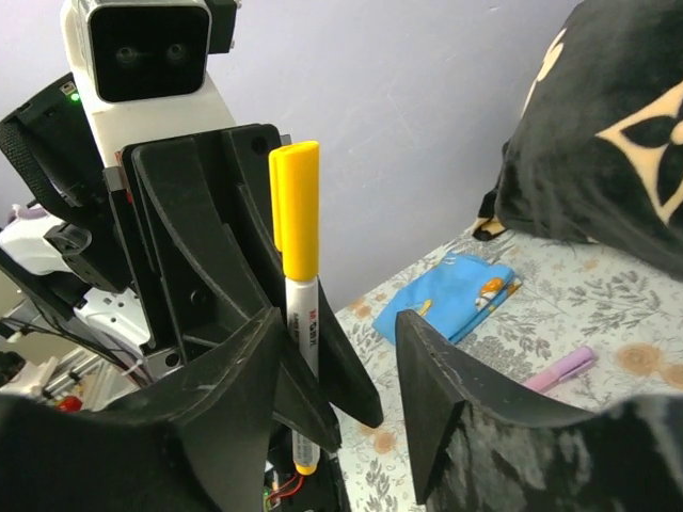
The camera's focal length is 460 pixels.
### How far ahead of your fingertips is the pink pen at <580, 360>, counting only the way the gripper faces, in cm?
~14.2 centimetres

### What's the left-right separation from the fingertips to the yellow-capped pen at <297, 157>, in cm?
left 1.0 centimetres

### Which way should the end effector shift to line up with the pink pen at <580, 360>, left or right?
right

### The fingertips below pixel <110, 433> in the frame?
no

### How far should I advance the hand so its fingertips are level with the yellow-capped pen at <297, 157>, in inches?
~0.5 inches

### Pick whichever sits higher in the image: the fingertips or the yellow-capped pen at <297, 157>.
the yellow-capped pen at <297, 157>

